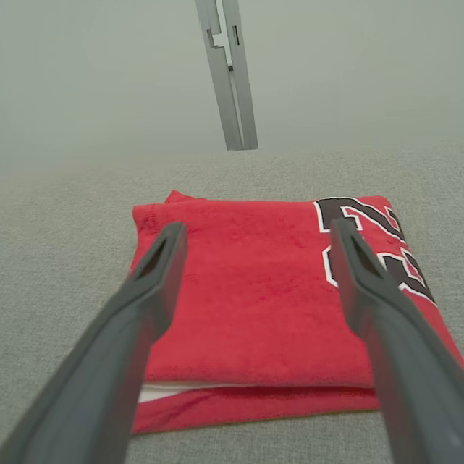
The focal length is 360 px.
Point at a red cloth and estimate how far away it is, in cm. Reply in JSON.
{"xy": [260, 337], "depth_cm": 20.0}
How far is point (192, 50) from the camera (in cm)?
75.1
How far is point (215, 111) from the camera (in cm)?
81.4
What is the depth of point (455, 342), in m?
0.209
